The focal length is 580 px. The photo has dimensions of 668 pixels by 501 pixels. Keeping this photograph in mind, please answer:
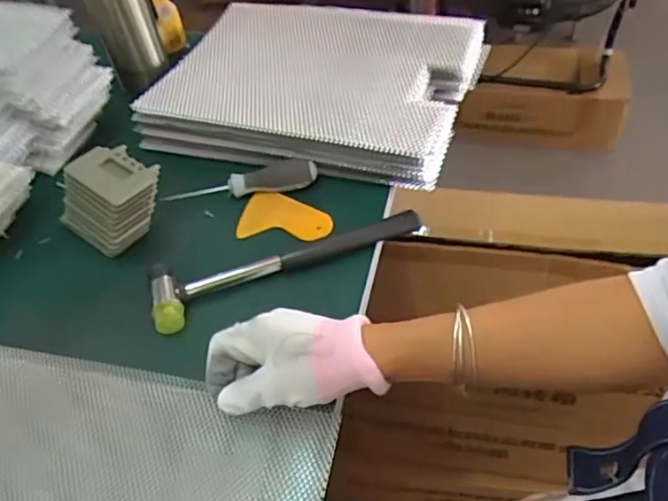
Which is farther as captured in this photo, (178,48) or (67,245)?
(178,48)

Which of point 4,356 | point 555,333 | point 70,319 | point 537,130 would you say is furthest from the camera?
point 537,130

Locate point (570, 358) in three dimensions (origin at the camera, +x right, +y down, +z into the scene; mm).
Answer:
(150, 69, 370)

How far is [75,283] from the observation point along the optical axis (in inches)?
21.38

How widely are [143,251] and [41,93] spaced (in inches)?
7.84

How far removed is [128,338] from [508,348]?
1.027 feet

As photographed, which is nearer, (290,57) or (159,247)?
(159,247)

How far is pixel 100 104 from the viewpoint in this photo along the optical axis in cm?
65.6

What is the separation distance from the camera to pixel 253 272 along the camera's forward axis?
503 mm

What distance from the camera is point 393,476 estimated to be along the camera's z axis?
3.132ft

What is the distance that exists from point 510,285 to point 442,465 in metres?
0.463

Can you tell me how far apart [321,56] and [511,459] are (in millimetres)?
657

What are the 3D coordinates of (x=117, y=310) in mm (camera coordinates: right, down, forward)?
(-193, 53, 518)

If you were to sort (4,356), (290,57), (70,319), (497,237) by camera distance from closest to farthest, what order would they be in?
(4,356)
(70,319)
(497,237)
(290,57)

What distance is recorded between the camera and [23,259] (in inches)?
22.09

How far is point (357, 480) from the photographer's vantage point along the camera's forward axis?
0.960 m

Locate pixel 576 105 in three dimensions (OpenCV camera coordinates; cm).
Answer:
(66.4, -39.7, 159.3)

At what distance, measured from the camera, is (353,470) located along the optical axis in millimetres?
956

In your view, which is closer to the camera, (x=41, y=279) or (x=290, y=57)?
(x=41, y=279)

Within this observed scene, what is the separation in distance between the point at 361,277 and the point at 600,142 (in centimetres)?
145.5

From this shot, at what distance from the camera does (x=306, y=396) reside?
0.373m

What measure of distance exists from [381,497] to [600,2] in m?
1.376

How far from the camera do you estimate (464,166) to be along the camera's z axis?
194.1 centimetres
